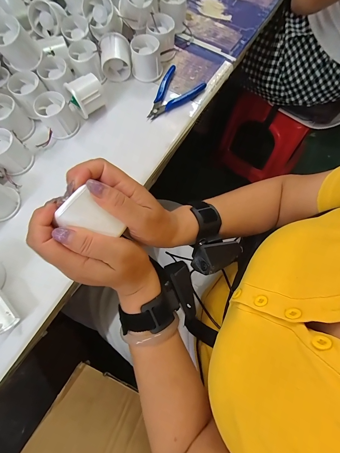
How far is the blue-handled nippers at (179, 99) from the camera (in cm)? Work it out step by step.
Endpoints: (175, 66), (147, 117)
Real size ≈ 10.9 cm
Apparent size = sqrt((175 - 147)^2 + (117 - 66)^2) = 58 px
Focal length ≈ 230 px
Distance = focal length * real size / apparent size = 230 * 10.9 / 58 = 43.2 cm
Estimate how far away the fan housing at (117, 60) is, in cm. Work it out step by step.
Endpoints: (113, 32), (118, 82)
Real size ≈ 9.2 cm
Apparent size = sqrt((118 - 113)^2 + (82 - 32)^2) = 50 px
Distance = focal length * real size / apparent size = 230 * 9.2 / 50 = 42.3 cm
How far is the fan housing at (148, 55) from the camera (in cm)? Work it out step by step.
Endpoints: (144, 34), (148, 82)
Real size ≈ 9.0 cm
Apparent size = sqrt((148 - 144)^2 + (82 - 34)^2) = 48 px
Distance = focal length * real size / apparent size = 230 * 9.0 / 48 = 43.1 cm
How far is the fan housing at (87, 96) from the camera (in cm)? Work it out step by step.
Endpoints: (67, 83), (86, 119)
Real size ≈ 7.1 cm
Apparent size = sqrt((86 - 67)^2 + (119 - 83)^2) = 41 px
Distance = focal length * real size / apparent size = 230 * 7.1 / 41 = 39.8 cm
